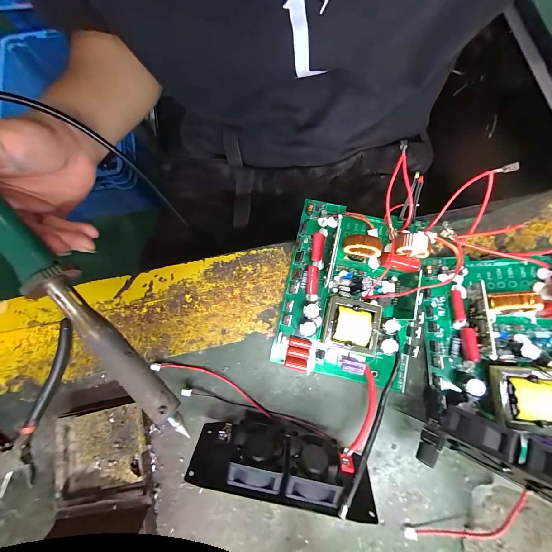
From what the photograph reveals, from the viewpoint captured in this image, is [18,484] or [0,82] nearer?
[18,484]

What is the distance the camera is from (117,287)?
0.26 meters

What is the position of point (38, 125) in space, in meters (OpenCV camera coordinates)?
(-0.177, -0.112, 0.192)

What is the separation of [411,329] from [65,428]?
320 mm

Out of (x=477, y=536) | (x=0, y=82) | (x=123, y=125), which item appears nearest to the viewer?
(x=477, y=536)

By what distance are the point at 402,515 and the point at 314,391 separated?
0.12 metres

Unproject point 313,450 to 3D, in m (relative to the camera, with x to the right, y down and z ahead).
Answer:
(0.030, 0.137, 0.204)

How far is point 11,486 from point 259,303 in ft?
0.88

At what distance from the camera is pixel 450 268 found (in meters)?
0.24

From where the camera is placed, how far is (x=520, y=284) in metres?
0.23

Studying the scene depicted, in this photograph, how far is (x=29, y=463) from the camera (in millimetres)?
229

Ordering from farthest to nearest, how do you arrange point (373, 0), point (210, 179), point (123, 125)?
point (210, 179)
point (123, 125)
point (373, 0)

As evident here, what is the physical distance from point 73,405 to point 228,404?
5.67 inches

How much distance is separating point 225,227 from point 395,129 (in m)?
0.27

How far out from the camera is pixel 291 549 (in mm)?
218

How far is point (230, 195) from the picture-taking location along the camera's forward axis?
40.0cm

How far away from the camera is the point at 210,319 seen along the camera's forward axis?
0.846ft

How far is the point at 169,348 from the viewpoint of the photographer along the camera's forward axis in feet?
0.83

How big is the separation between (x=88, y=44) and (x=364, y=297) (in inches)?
15.16

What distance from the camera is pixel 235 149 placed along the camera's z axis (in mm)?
353

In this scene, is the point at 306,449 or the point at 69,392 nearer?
the point at 306,449

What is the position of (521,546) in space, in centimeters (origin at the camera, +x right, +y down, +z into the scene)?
(18.0, 19.8, 19.0)
